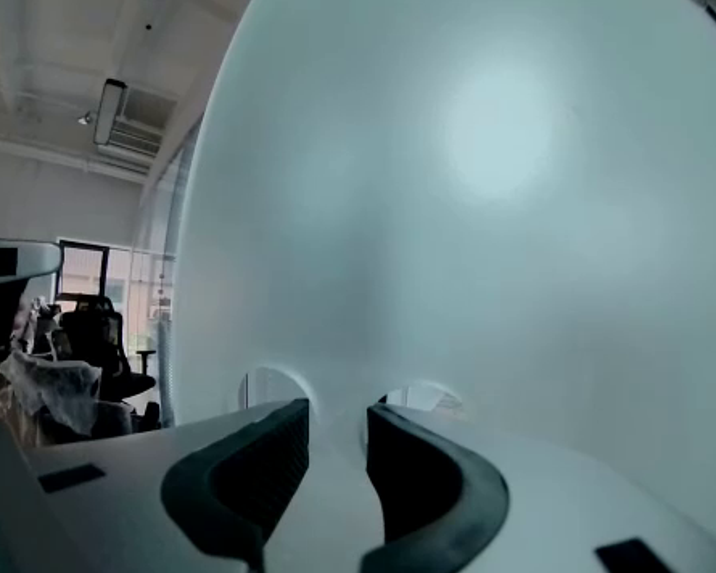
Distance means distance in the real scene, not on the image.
spatial distance the spot at (166, 168) to the spot at (190, 84):
4 ft
Euclidean the spot at (156, 190)–the spot at (164, 152):
2 ft
depth reading for the spot at (190, 84):
7 ft
the spot at (156, 190) distance to camera:
7 ft
the spot at (164, 152) depth (from camera):
7 ft
the spot at (166, 168) vs the spot at (158, 166) closest:
The spot at (166, 168)
the spot at (189, 90) distance from lens:
7 ft
depth reading for the spot at (150, 208):
7 ft
